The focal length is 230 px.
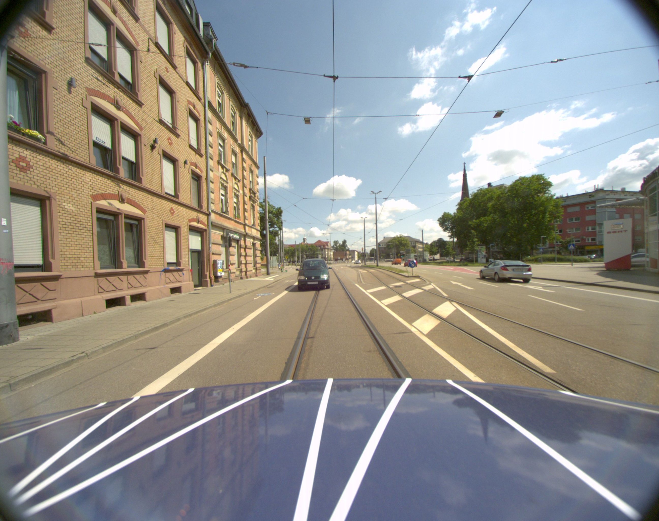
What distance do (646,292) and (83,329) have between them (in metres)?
19.7

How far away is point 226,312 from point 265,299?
2623 millimetres

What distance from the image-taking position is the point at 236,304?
9841mm

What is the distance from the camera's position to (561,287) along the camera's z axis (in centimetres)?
1214

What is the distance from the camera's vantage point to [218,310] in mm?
8742

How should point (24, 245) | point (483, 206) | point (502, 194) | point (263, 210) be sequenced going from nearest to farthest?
1. point (24, 245)
2. point (263, 210)
3. point (502, 194)
4. point (483, 206)

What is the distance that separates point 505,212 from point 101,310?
65.1 m

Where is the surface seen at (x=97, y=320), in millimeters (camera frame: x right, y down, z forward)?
(-6946, 1696, 6885)

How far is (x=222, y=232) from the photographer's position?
1613cm

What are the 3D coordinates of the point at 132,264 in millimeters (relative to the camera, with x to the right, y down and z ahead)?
(-7712, 57, 8978)

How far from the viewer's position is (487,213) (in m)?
58.1

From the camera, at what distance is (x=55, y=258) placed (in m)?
6.18

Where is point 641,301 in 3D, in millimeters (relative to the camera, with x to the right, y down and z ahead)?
(10938, 1361, 8140)

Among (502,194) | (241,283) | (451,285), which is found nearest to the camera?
(451,285)

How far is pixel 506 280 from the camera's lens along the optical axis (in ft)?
45.9

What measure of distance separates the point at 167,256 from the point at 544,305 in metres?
15.0

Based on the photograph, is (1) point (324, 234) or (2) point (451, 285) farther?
(1) point (324, 234)

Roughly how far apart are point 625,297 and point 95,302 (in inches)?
748

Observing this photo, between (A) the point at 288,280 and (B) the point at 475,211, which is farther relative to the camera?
(B) the point at 475,211

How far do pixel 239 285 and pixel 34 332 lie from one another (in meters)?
10.6

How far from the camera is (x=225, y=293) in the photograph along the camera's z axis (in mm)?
12248

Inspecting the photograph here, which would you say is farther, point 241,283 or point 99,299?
point 241,283

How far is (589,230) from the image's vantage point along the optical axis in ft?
199
